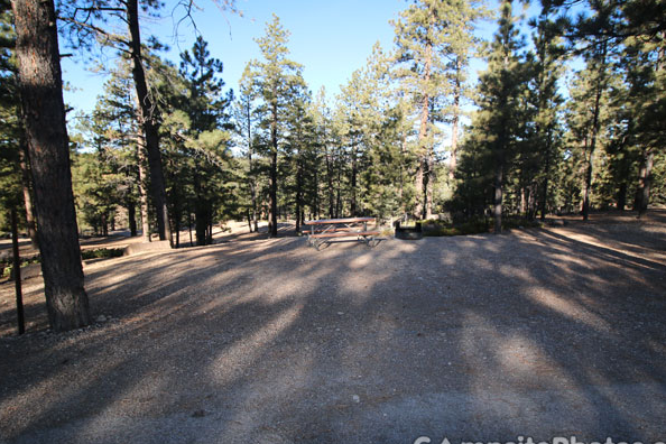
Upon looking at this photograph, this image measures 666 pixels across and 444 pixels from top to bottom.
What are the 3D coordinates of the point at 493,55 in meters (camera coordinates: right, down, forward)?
(8.73, -9.05, 16.44)

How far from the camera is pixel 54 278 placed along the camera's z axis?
4446 millimetres

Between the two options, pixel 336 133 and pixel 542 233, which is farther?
pixel 336 133

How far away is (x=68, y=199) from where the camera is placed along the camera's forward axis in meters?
4.55

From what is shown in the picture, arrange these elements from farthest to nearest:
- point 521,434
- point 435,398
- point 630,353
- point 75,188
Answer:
point 75,188, point 630,353, point 435,398, point 521,434

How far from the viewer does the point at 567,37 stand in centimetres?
765

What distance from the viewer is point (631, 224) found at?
15.8m

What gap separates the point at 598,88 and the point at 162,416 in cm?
2834

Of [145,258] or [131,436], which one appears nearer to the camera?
[131,436]

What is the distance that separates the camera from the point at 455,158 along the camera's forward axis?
2501 centimetres

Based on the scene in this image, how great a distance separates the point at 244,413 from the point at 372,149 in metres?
20.4

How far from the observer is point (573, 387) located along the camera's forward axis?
3109 millimetres

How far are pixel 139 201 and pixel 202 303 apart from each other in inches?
846

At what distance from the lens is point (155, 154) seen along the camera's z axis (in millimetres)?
11896

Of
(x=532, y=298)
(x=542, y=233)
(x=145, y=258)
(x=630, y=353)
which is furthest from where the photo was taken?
(x=542, y=233)

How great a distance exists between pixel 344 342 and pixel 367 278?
9.14ft

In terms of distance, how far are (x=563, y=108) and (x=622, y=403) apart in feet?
87.8

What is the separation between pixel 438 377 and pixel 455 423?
0.67 meters

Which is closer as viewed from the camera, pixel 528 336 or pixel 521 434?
pixel 521 434

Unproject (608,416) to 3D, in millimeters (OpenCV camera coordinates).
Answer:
(2455, 1737, 2696)

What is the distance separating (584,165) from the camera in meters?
30.2

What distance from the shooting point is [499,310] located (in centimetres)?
503

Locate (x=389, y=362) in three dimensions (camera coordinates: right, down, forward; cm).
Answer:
(68, 169, 361)
